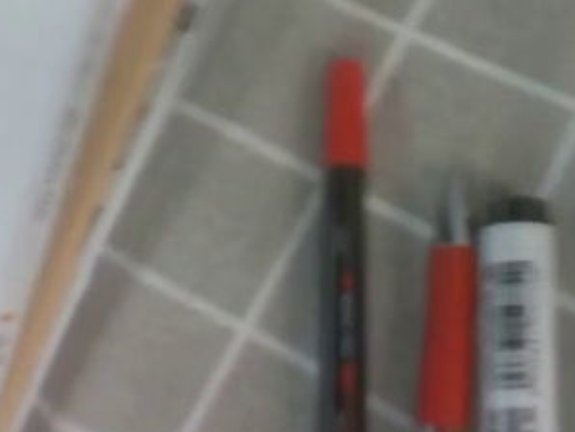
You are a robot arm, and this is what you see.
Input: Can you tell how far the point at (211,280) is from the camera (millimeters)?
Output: 279 mm
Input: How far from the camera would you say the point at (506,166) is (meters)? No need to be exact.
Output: 0.26 m
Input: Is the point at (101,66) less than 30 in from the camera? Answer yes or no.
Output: yes
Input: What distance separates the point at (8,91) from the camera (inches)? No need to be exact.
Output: 10 in
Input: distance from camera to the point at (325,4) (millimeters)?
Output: 284 mm
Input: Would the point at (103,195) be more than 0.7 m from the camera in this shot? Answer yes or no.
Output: no
